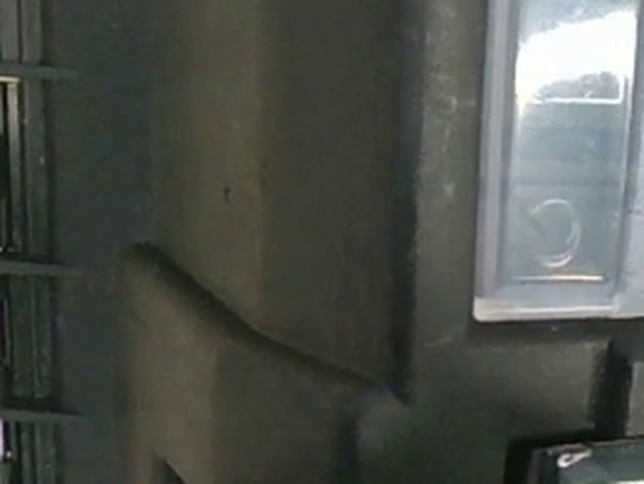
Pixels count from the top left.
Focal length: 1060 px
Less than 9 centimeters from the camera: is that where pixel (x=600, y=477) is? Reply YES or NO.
NO
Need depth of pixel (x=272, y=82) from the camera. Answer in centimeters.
12
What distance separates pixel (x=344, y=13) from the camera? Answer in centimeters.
11
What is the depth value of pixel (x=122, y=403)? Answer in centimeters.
17
